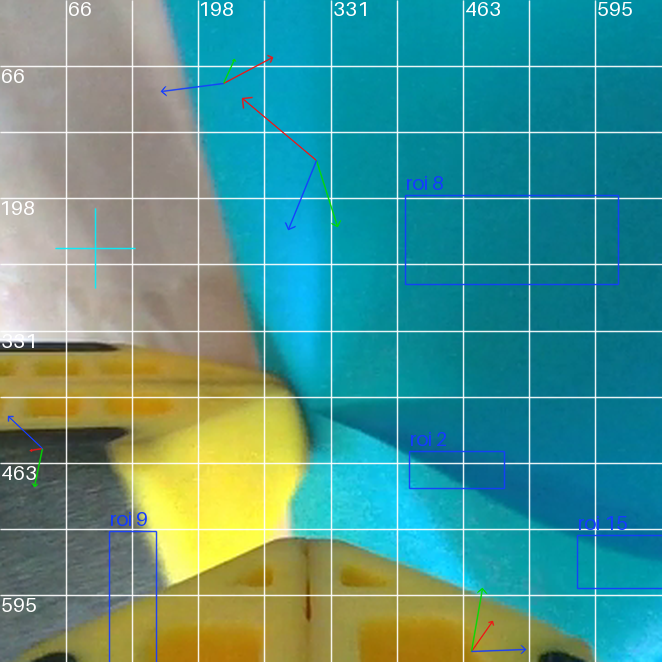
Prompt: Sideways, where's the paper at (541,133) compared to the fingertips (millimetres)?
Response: It comes to 27 mm to the right.

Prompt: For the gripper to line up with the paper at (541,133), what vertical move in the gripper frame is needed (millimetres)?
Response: Target offset 54 mm up.

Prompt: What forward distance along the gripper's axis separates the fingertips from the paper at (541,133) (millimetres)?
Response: About 13 mm.

